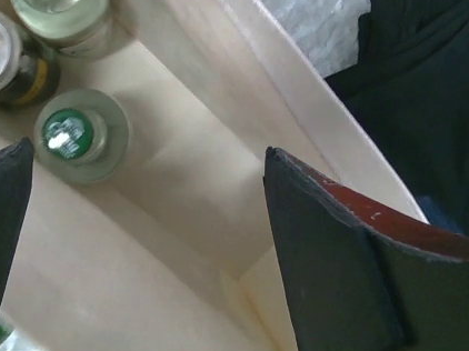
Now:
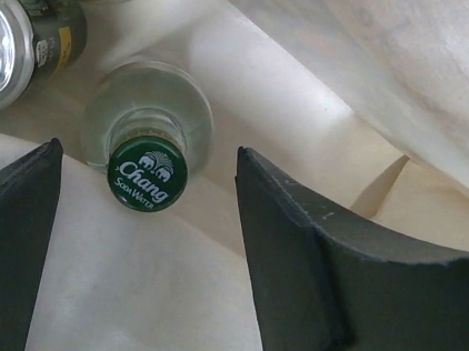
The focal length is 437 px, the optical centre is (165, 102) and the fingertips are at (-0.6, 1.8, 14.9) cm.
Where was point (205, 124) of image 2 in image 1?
[122, 127]
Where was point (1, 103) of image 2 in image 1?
out of view
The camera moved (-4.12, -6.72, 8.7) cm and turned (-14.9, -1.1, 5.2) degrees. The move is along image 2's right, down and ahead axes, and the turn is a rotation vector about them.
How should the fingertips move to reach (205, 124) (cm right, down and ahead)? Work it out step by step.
Match in image 1: (122, 127)
Lens distortion: small
Without the rotation = (122, 127) rotated by (14.9, 1.1, -5.2) degrees = (127, 16)
Parallax in y = 16 - 124 = -108 px
Pixels from centre = 16 - 102 = -86 px
Depth = (focal length · move down - pixels from centre · move ahead) / parallax = (437 · (-6.72) - (-86) · 8.7) / (-108) = (-2936.64 - (-748.2)) / (-108) = -2188.44 / (-108) = 20.3 cm
Right of the camera = (x - centre x) · depth / focal length = (205 - 165) · 20.3 / 437 = 1.9 cm
Down from the camera = (y - centre y) · depth / focal length = (124 - 102) · 20.3 / 437 = 1.0 cm
Offset = (right, down, depth) - fingertips = (1.9, 1.0, 20.3) - (-0.6, 1.8, 14.9) = (2.5, -0.8, 5.4) cm
Between the fingers? no
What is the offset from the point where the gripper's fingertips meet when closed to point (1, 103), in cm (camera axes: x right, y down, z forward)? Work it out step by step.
Match in image 1: out of view, so can't triangulate
Depth by eye ≈ 16.2 cm
Right of the camera = (x - centre x) · depth / focal length = (1 - 165) · 16.2 / 437 = -6.1 cm
Down from the camera = (y - centre y) · depth / focal length = (103 - 102) · 16.2 / 437 = 0.0 cm
Offset = (right, down, depth) - fingertips = (-6.1, 0.0, 16.2) - (-0.6, 1.8, 14.9) = (-5.5, -1.8, 1.3) cm
Between the fingers? no
